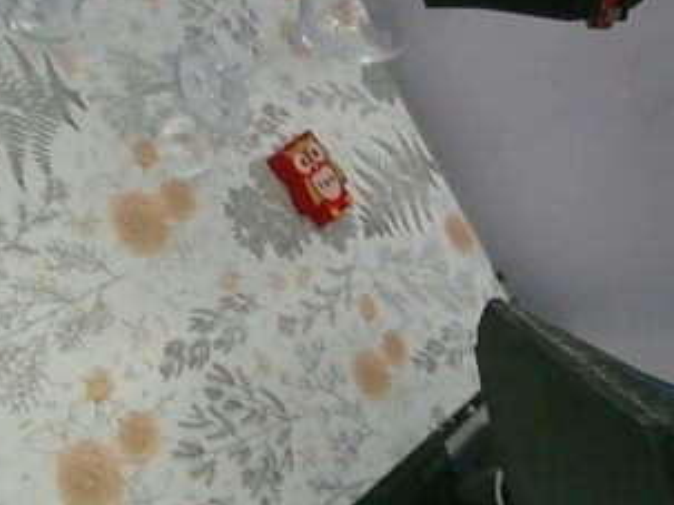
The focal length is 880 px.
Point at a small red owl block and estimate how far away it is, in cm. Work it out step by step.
Pixel: (305, 170)
Opposite edges: (285, 146), (339, 214)
Size in the image = √((339 - 285)² + (214 - 146)²) = 87 px
True size ≈ 6.8 cm
Distance = focal length · true size / size in the image = 880 · 6.8 / 87 = 68.8 cm
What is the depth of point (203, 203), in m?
0.62
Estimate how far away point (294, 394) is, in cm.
60.5
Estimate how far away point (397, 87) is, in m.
0.88
